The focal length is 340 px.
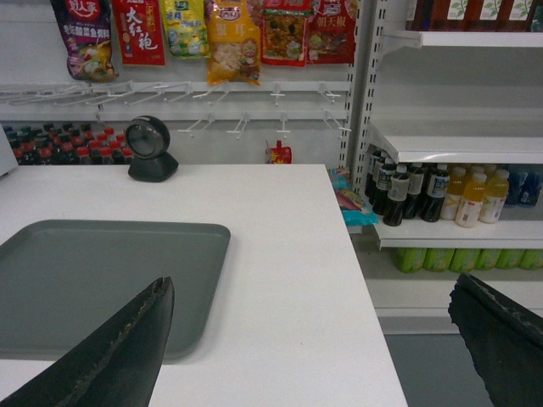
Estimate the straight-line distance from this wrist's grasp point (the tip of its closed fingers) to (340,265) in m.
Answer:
0.41

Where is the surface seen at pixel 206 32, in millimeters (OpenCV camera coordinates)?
(-216, -534, 1015)

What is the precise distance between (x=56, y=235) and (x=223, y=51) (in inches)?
29.54

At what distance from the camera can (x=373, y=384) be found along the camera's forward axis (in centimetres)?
33.6

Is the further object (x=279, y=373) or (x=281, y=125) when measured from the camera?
(x=281, y=125)

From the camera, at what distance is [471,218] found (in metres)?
1.09

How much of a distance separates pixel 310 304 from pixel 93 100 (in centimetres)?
109.5

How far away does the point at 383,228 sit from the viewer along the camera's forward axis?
1.10 m

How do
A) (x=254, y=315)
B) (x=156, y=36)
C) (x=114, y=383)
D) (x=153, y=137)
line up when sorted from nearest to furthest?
(x=114, y=383)
(x=254, y=315)
(x=153, y=137)
(x=156, y=36)

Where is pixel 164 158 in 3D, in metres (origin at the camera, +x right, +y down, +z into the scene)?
(-0.247, -0.110, 0.733)

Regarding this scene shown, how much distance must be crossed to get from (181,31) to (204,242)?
0.78 m

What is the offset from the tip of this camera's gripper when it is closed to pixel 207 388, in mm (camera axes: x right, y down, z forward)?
(-78, 152, 228)

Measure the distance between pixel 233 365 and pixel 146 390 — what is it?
291 mm

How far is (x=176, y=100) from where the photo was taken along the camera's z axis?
1.15m

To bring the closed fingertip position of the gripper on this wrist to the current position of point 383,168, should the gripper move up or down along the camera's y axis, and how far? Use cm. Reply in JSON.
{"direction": "up", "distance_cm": 16.0}

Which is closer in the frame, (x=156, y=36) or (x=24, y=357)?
(x=24, y=357)

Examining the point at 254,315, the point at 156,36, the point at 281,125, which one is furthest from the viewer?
the point at 281,125

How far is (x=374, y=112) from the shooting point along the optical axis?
119.6cm

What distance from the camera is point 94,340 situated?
0.07 metres

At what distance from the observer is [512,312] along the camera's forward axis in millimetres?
83

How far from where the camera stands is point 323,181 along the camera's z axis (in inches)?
29.12

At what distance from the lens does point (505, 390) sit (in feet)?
0.26

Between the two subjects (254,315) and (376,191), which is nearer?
(254,315)

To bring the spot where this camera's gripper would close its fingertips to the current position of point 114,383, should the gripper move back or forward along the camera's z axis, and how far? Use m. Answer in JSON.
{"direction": "back", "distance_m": 0.033}

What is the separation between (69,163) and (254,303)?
926 millimetres

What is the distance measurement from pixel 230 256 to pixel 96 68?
88.3 centimetres

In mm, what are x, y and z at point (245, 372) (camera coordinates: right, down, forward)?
(-33, 167, 345)
